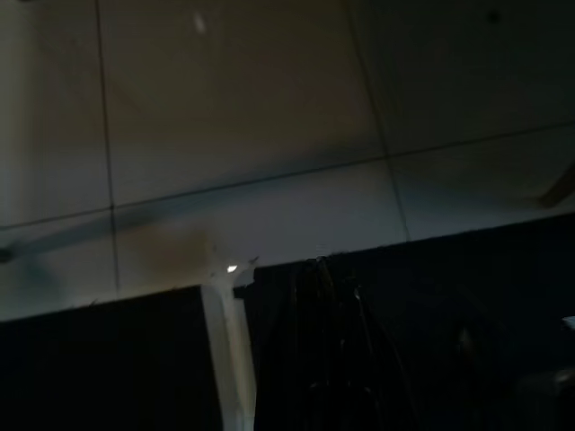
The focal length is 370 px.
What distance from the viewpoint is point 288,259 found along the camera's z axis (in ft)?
1.995

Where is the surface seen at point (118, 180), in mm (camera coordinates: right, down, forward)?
(-324, -62, 690)

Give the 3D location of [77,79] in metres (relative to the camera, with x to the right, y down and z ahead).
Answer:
(-0.441, -0.279, 0.757)

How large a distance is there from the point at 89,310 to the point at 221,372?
0.247 m

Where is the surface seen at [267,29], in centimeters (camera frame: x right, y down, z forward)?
(-4.7, -39.0, 77.0)

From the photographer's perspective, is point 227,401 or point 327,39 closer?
point 227,401

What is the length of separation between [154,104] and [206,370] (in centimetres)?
51.5

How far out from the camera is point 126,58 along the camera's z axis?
0.763 metres

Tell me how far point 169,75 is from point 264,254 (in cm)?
43.0

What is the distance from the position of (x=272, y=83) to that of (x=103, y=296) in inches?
20.07

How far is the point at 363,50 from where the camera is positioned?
2.468ft

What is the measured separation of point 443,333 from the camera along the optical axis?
553 mm

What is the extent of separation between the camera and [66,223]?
0.666 m

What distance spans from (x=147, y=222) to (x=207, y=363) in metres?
0.266

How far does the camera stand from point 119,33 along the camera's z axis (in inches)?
30.55

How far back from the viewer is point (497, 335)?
55.2 centimetres

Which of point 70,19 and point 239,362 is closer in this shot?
point 239,362

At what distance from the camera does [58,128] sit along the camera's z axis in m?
0.734

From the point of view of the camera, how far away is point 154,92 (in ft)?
2.444

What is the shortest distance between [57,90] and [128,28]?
198mm
